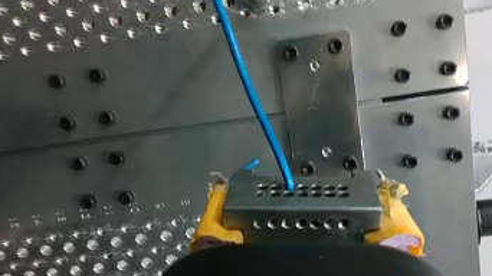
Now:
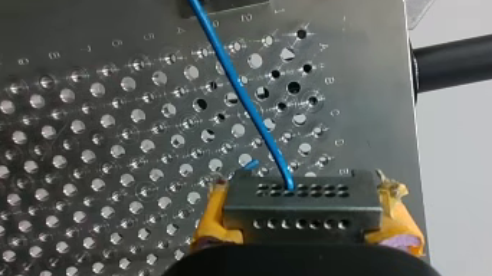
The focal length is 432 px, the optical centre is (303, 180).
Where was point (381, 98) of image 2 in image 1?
[450, 243]
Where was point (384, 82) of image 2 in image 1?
[454, 231]
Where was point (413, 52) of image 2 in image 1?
[477, 202]
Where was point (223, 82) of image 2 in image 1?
hidden
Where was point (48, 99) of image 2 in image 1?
[173, 234]
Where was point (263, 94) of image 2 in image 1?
hidden
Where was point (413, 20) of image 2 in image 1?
[480, 181]
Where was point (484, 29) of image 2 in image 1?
out of view
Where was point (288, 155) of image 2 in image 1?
out of view
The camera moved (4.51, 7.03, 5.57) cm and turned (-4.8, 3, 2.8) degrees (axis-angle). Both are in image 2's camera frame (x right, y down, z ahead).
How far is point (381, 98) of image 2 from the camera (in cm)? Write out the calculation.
Same point in image 1: (450, 243)
Lens distortion: small
With the camera's turn undone = (450, 243) rotated by (4.8, -3, -2.8) degrees = (426, 199)
Disparity in y = 199 - 98 = 101 px
Pixels from centre = 199 - 180 = 19 px
Depth = (focal length * move down - pixels from centre * move ahead) / disparity = (432 * 7.03 - 19 * 5.57) / 101 = (3036.96 - 105.83) / 101 = 2931.13 / 101 = 29.0 cm
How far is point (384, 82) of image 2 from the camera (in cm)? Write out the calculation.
Same point in image 1: (454, 231)
Lens distortion: small
With the camera's turn undone = (454, 231) rotated by (4.8, -3, -2.8) degrees = (430, 187)
Disparity in y = 187 - 82 = 105 px
Pixels from centre = 187 - 180 = 7 px
Depth = (focal length * move down - pixels from centre * move ahead) / disparity = (432 * 7.03 - 7 * 5.57) / 105 = (3036.96 - 38.99) / 105 = 2997.97 / 105 = 28.6 cm
